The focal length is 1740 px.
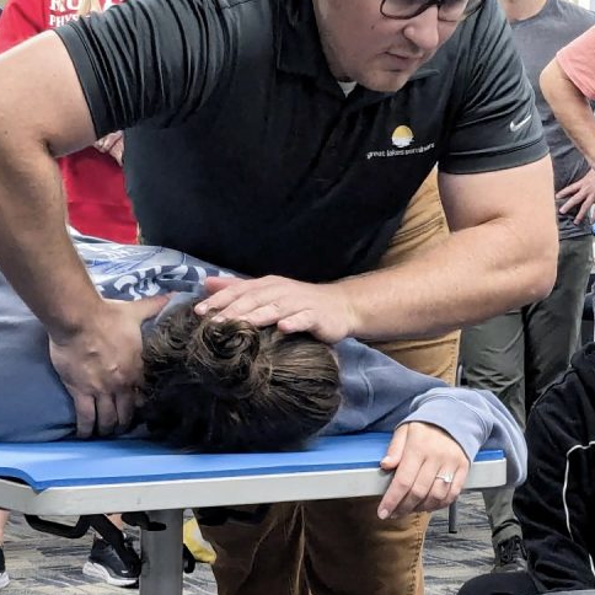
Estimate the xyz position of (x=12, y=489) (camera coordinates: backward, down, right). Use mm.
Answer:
(-1339, 148, -219)

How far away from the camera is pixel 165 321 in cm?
157

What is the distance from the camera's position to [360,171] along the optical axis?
5.66 feet

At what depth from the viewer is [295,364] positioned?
1.54 m

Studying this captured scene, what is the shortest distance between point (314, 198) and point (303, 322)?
21 centimetres

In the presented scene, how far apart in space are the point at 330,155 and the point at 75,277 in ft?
0.99

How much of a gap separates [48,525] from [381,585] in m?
0.56

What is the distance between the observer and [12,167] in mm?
1500

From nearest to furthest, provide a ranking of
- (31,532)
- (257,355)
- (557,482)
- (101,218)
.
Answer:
(257,355)
(557,482)
(101,218)
(31,532)

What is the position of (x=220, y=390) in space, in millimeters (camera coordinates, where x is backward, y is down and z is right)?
(-1498, 80, -66)

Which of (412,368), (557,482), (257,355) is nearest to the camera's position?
(257,355)

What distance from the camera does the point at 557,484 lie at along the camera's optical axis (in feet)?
8.19

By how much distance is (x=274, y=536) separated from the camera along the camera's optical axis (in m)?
2.09

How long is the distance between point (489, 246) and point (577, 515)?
0.85 m

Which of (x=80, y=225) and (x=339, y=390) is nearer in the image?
(x=339, y=390)

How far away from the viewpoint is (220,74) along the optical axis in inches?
63.6

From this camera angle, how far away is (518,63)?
183 centimetres

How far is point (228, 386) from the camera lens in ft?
4.91

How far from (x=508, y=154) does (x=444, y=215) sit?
25 centimetres

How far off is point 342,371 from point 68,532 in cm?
31

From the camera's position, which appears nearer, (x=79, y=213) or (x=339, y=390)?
(x=339, y=390)

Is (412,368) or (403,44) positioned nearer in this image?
(403,44)

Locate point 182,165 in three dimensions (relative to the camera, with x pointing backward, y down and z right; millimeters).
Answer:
(-1726, -132, -115)
